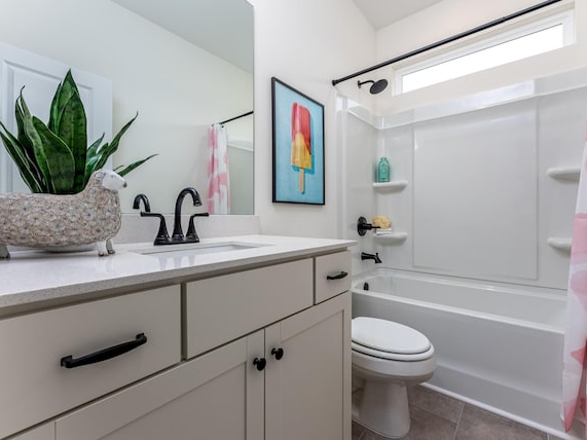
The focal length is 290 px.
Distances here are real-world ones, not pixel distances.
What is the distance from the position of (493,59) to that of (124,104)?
248 cm

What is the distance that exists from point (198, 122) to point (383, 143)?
178 cm

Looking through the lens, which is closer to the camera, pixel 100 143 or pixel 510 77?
pixel 100 143

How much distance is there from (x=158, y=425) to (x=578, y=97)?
2567 mm

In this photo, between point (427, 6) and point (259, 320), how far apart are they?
2715 millimetres

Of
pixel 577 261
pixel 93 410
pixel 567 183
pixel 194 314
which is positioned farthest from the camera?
pixel 567 183

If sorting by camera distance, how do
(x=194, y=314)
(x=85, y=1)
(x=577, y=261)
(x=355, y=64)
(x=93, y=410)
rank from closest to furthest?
(x=93, y=410)
(x=194, y=314)
(x=85, y=1)
(x=577, y=261)
(x=355, y=64)

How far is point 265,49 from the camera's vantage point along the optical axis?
1.49 m

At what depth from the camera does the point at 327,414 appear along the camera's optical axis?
98 centimetres

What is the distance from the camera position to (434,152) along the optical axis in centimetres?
224

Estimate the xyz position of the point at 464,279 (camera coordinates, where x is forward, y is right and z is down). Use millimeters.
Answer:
(2114, 1276, 441)

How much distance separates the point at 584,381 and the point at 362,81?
87.9 inches

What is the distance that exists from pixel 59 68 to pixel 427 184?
7.44 feet

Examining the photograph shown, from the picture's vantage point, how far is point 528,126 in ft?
6.15

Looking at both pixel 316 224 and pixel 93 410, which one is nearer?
pixel 93 410

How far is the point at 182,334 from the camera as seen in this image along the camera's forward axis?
1.90ft

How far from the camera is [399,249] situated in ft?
7.94

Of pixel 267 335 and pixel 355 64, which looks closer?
pixel 267 335

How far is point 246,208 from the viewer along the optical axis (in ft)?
4.61

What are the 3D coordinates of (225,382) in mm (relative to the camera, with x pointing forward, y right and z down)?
(656, -153, 369)

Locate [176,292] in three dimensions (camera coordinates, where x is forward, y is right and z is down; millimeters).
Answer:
(569, -228, 142)

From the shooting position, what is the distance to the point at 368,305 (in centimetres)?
184

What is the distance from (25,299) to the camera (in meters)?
0.39
